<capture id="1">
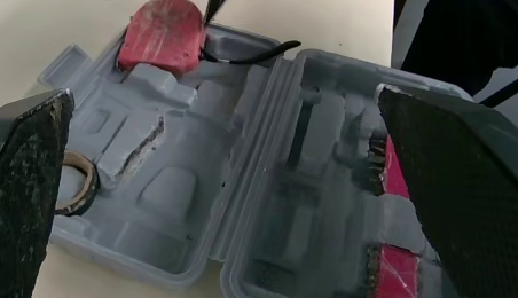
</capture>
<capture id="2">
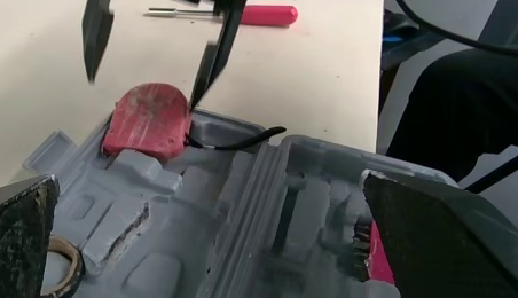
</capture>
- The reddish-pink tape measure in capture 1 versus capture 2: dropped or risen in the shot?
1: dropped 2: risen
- 2
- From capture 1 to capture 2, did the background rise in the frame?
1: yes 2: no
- 2
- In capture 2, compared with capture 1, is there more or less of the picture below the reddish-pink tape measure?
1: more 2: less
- 2
